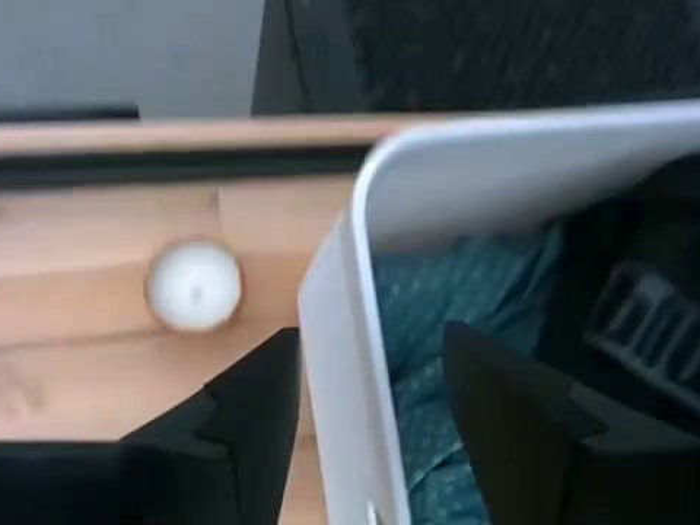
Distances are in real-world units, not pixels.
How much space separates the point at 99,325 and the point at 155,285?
0.169 feet

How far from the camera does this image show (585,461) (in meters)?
0.057

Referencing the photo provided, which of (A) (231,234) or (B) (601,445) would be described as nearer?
(B) (601,445)

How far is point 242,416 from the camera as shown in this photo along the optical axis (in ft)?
0.205

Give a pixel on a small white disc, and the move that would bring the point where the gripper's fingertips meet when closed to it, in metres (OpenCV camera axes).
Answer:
(194, 283), offset (-0.099, -0.007, 0.170)

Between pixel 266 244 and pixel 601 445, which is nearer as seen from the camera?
pixel 601 445

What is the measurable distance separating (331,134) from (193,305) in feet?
0.503

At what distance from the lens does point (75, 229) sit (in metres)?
0.294

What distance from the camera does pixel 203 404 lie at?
0.065 meters

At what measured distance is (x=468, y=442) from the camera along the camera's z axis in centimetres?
9.1

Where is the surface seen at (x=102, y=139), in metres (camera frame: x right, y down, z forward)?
(-0.161, -0.080, 0.301)

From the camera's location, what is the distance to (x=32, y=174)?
28.6 centimetres

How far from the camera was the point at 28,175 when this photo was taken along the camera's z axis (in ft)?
0.935

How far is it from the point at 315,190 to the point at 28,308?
0.198 meters

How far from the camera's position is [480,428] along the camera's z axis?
0.284 ft

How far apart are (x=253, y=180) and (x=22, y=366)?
18.5 centimetres

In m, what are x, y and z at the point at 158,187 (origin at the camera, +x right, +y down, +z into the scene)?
(-0.128, -0.050, 0.309)

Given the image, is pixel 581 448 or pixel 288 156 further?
pixel 288 156
